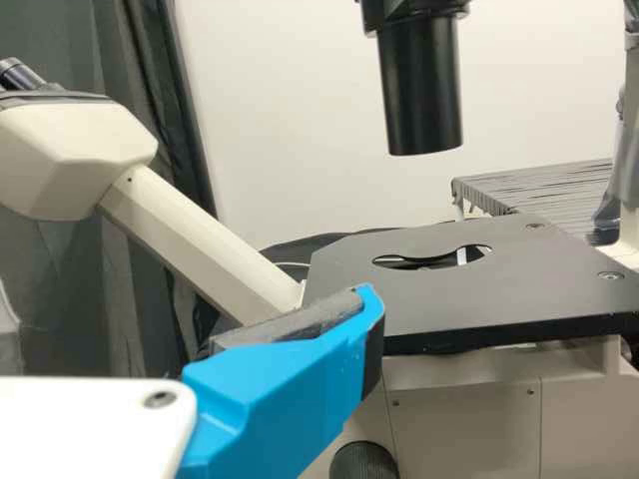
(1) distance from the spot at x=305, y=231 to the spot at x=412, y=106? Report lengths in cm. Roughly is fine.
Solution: 80 cm
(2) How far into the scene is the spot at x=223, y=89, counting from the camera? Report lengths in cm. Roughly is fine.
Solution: 98 cm
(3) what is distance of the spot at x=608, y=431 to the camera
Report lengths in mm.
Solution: 265 mm
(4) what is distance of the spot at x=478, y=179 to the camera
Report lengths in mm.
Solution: 717 mm
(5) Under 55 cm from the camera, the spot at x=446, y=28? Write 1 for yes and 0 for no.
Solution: 1
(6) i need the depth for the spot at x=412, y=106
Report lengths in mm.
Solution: 253 mm
